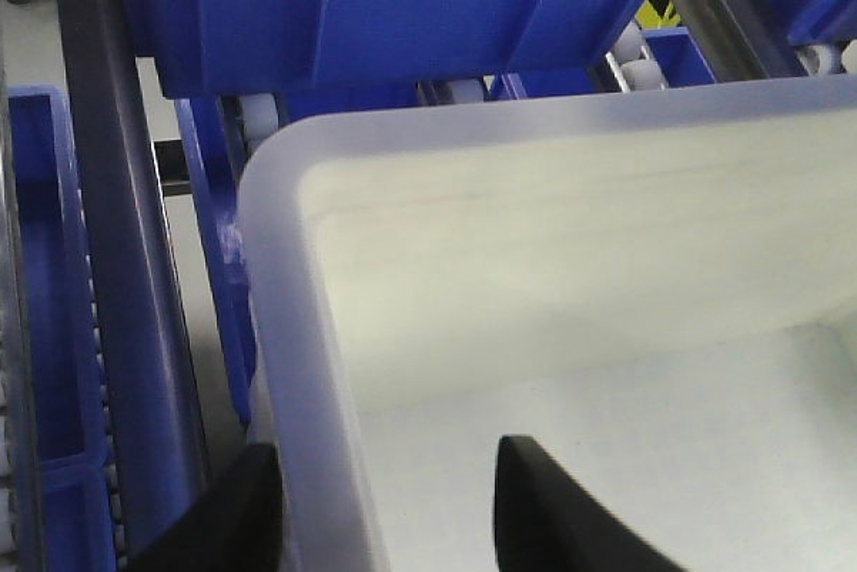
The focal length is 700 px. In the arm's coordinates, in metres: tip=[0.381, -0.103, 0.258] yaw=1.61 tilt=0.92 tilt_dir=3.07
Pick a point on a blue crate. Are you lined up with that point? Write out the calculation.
Blue crate: pixel (211, 46)
Spot straight below the gripper: (368, 531)
Offset right in the image ≈ -0.076 m
Offset up in the image ≈ 0.308 m
Image right, in the arm's axes = (cos(yaw), sin(yaw)) = (cos(1.61), sin(1.61)) = (-0.039, 0.999)
Image up, in the arm's axes = (-sin(yaw), cos(yaw)) = (-0.999, -0.039)
Move = offset right * image right + offset up * image up = -0.076 * (-0.039, 0.999) + 0.308 * (-0.999, -0.039) = (-0.305, -0.088) m
New position = tip + move = (0.381, -0.103) + (-0.305, -0.088) = (0.076, -0.191) m
Length of the move = sqrt((-0.305)^2 + (-0.088)^2) = 0.317 m
Lined up (within 0.02 m)? 0.317 >= 0.02, so no
